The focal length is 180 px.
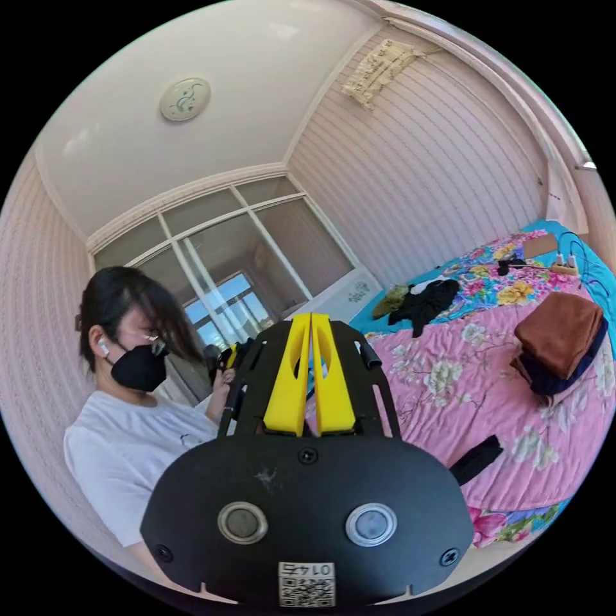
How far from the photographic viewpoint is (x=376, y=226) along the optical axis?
84.98 inches

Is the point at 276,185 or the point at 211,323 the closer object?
the point at 211,323

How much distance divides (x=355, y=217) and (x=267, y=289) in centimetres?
158.8

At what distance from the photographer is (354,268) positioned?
271.6cm

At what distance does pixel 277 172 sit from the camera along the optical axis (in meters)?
2.457

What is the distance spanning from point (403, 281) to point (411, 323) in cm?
133.6

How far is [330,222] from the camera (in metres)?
2.648

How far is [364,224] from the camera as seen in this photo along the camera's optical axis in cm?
227.2

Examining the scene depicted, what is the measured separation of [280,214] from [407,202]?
1.721 metres

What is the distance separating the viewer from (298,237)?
8.062 ft

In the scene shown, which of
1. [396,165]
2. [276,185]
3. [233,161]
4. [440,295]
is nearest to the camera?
[440,295]

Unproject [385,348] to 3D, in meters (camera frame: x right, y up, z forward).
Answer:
(0.517, -0.242, 1.165)

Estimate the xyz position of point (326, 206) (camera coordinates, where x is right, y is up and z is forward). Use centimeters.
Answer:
(25.1, 166.7, 252.1)

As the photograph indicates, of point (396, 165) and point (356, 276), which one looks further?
point (356, 276)

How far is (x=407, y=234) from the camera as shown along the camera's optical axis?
1.910 m

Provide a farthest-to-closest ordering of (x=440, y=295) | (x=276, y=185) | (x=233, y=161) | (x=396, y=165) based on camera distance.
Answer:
(x=276, y=185) > (x=233, y=161) > (x=396, y=165) > (x=440, y=295)

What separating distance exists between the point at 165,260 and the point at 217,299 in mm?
814

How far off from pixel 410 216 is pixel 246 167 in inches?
97.53

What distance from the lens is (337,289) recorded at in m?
2.308

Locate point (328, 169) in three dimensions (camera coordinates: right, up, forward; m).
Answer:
(0.266, 2.042, 2.085)

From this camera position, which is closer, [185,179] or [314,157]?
[185,179]

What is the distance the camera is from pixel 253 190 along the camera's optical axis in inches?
90.14

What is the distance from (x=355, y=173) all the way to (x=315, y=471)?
267.6 centimetres
